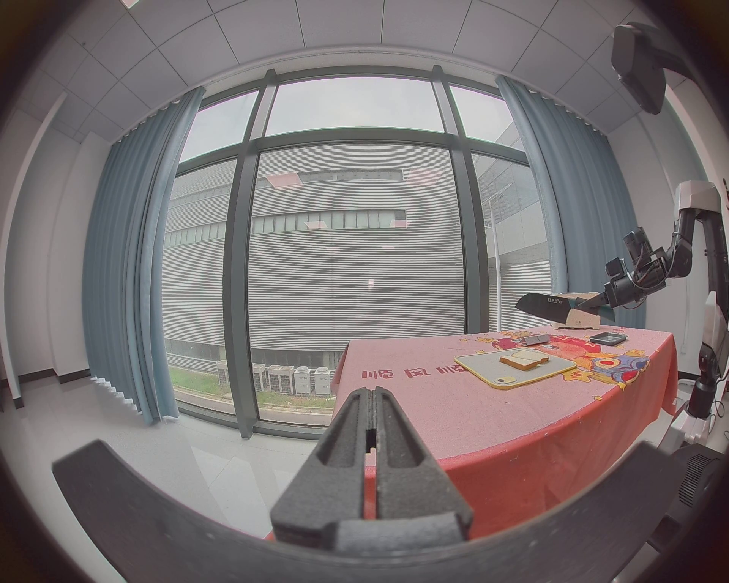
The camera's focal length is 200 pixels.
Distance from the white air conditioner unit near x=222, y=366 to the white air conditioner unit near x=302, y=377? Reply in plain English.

About 56.4 cm.

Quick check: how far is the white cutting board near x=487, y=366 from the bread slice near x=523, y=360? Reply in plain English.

Roughly 9.0 cm.

